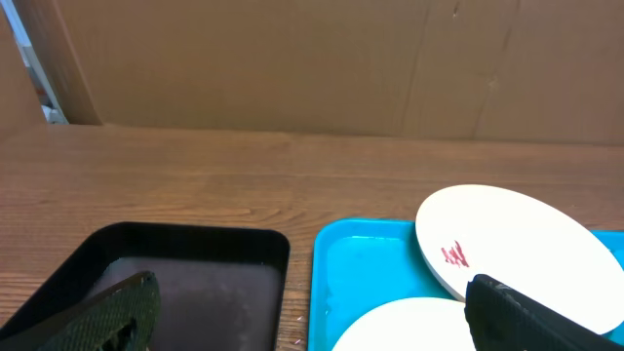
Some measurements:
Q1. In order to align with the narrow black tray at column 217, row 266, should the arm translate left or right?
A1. Left

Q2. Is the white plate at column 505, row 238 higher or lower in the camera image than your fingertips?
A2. Higher

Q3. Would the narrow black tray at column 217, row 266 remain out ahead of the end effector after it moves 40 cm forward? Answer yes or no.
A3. No

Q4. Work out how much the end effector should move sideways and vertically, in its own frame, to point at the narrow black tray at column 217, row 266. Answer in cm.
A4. Left 9.4 cm, down 14.5 cm

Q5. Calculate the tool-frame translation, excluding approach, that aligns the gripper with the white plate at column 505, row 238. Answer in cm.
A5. Right 21.5 cm, down 14.5 cm

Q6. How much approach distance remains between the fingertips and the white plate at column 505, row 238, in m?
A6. 0.216 m

